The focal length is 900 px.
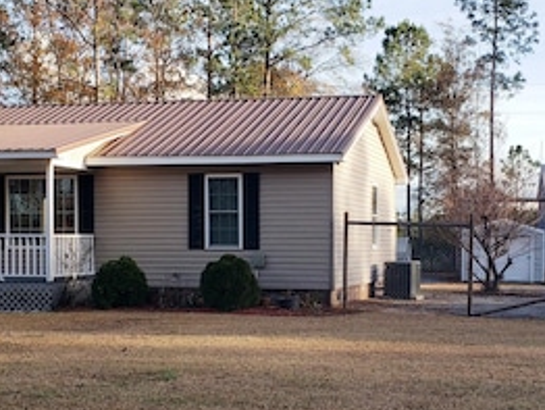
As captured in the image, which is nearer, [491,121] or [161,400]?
[161,400]

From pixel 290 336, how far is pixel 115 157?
698 cm

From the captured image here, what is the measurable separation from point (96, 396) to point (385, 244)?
15.6 meters

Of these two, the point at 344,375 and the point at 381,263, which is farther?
the point at 381,263

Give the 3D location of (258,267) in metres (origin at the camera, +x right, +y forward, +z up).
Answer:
(-0.25, 17.15, -1.19)

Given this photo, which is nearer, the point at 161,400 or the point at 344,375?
the point at 161,400

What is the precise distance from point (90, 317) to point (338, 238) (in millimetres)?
5034

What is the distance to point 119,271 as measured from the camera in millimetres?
16783

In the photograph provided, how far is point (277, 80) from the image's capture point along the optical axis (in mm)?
33371

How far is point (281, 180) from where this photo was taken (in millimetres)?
17171

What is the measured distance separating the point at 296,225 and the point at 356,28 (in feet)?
58.9

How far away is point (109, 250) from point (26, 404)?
36.8 ft

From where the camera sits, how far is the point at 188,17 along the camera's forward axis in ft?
110

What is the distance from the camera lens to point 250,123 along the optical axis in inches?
749

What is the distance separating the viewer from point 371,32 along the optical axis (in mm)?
33955

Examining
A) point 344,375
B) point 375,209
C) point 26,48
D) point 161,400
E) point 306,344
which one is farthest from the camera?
point 26,48

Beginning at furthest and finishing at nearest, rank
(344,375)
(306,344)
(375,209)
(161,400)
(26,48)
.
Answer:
(26,48) > (375,209) > (306,344) > (344,375) > (161,400)

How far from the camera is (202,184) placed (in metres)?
17.5

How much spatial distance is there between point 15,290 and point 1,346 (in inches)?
225

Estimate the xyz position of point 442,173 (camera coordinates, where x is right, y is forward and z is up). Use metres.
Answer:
(6.95, 36.95, 1.26)

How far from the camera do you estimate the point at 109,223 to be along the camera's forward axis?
59.7 ft

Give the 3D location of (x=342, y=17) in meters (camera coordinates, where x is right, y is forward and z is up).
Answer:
(2.56, 33.36, 6.80)

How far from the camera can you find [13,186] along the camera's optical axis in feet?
61.5
